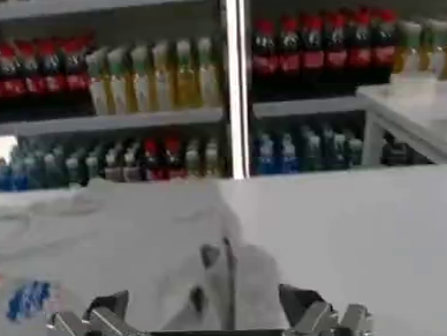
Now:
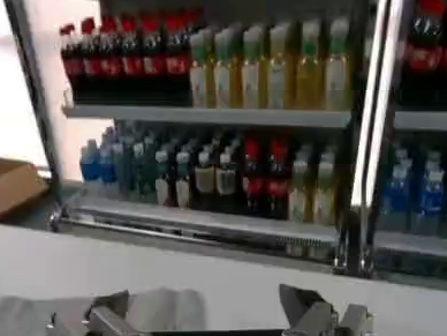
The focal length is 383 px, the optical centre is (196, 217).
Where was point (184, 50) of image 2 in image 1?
[82, 68]
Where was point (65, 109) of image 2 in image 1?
out of view
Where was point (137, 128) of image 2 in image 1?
[44, 143]
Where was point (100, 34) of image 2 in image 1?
[0, 58]
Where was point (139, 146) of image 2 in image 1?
[50, 157]
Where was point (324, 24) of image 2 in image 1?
[193, 42]
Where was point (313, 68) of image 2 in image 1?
[190, 76]
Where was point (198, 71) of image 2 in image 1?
[97, 85]
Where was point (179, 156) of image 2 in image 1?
[88, 161]
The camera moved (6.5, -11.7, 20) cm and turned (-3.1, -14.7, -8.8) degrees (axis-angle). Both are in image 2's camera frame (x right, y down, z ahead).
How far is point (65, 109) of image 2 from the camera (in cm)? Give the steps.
Match in image 1: out of view, so can't triangulate
Estimated depth ≈ 125.0 cm
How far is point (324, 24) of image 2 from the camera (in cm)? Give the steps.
Match in image 1: (193, 42)
Lens distortion: small
With the camera's turn undone = (193, 42) rotated by (3.1, 14.7, 8.8) degrees = (325, 18)
Disparity in y = 18 - 24 = -6 px, too small to triangulate
Estimated depth ≈ 95.1 cm
